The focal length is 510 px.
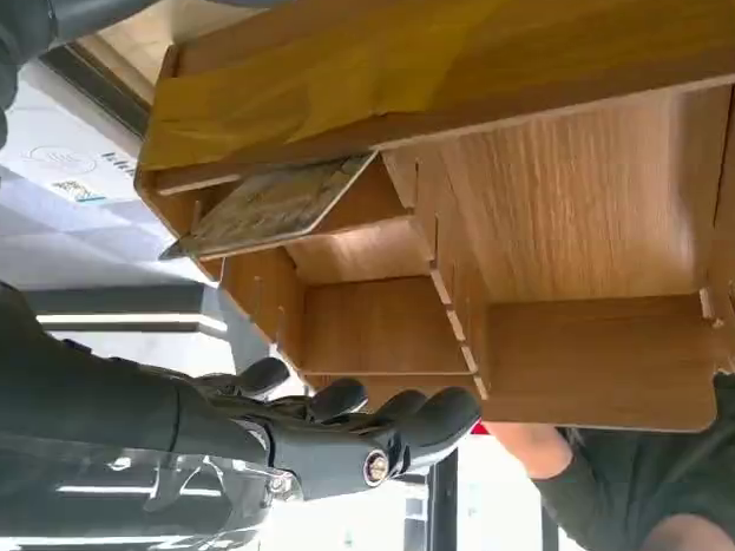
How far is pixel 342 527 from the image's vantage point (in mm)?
3368

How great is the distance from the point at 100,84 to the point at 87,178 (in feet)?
0.222

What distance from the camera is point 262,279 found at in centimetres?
25.2

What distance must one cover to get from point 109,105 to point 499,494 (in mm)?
3339

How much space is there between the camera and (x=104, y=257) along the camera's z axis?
281.4cm

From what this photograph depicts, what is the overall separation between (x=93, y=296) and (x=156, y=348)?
0.665m

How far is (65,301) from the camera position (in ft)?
11.406

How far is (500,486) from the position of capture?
313.1cm

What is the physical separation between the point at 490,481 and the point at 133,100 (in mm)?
3334

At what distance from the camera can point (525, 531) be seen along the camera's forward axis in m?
3.006

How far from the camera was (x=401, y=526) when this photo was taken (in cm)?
327.6

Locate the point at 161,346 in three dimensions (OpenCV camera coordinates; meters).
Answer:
(-1.331, 0.456, 3.212)

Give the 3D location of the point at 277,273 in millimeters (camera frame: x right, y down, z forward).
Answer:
(-47, -1, 265)

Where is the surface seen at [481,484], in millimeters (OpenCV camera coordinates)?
(697, 1284, 3160)

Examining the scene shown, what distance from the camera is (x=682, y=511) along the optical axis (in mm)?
801

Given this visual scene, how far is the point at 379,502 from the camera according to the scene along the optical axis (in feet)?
11.015
